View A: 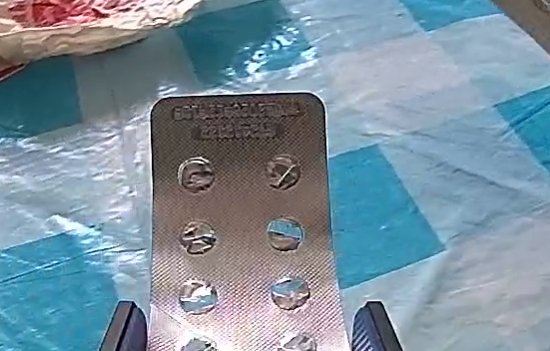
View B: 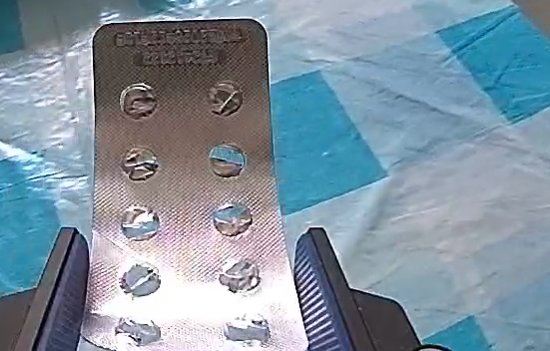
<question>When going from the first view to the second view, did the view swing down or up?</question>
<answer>down</answer>
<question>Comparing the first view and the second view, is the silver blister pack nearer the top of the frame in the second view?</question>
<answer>yes</answer>
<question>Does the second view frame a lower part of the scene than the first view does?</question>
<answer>yes</answer>
